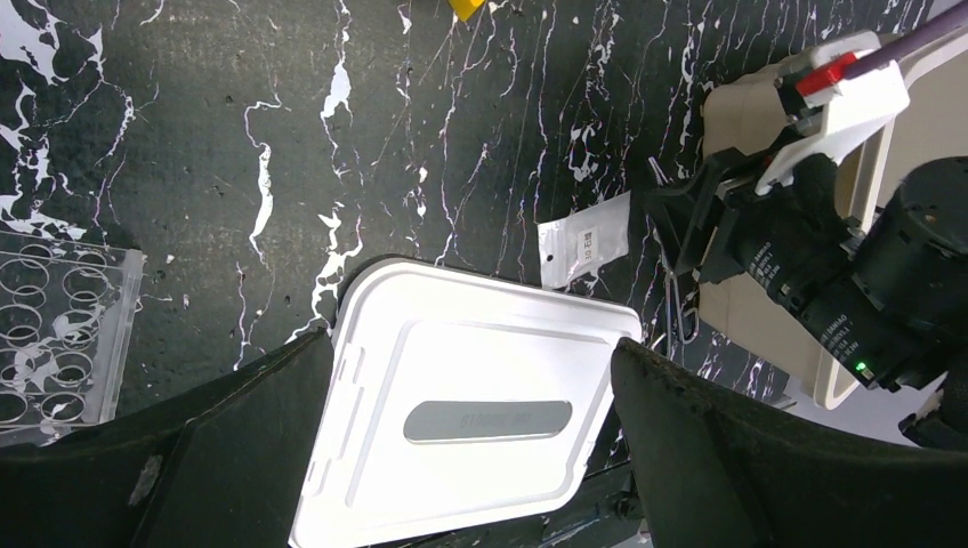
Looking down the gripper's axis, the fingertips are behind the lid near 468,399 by 8.5 centimeters.
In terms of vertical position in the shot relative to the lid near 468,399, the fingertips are further up.
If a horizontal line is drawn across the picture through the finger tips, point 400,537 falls below it.
